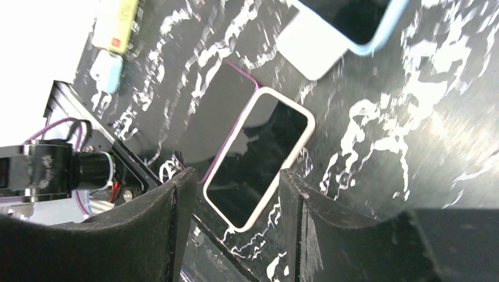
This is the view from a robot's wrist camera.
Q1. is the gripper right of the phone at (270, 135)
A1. no

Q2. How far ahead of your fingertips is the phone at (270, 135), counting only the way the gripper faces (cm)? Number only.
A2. 9.7

